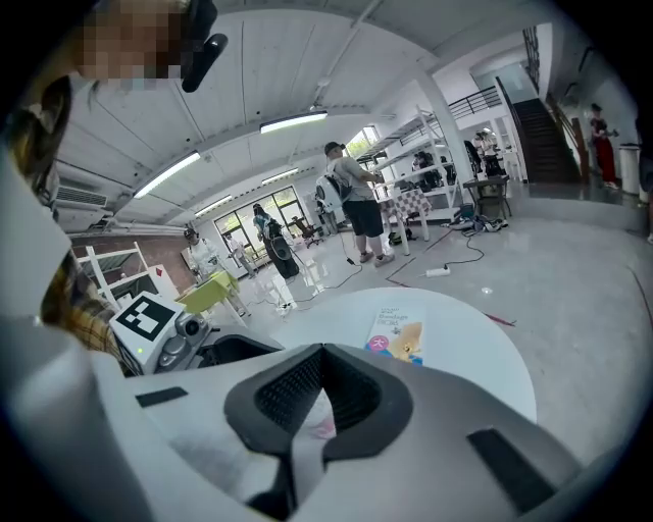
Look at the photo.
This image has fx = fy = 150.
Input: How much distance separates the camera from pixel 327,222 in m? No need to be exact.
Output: 5.3
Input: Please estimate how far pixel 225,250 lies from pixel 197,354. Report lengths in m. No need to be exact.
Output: 5.7
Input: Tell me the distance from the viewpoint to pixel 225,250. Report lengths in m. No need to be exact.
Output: 4.7
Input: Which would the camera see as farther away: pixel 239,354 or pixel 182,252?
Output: pixel 182,252
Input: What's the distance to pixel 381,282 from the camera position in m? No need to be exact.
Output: 1.6
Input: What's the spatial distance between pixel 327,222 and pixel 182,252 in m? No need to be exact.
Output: 4.9
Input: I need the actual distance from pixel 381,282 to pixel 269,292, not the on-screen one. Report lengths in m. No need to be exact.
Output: 2.0
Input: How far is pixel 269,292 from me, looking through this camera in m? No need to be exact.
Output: 2.8
